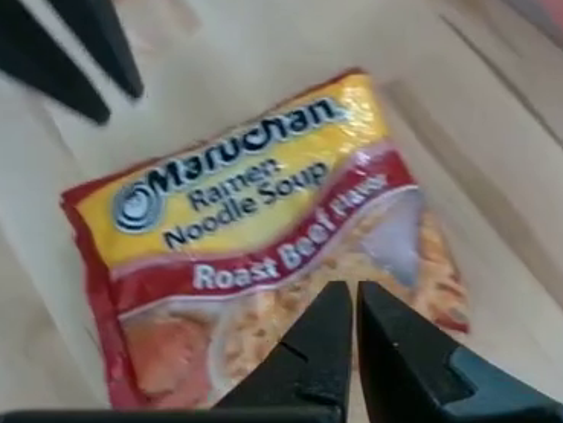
* **depth of the surface at 48,0:** 15.3 centimeters.
* **depth of the surface at 392,315:** 8.6 centimeters.
* **depth of the surface at 229,57:** 23.4 centimeters.
* **depth of the surface at 449,83:** 21.3 centimeters.
* **depth of the surface at 136,122:** 23.6 centimeters.
* **depth of the surface at 316,333:** 7.8 centimeters.
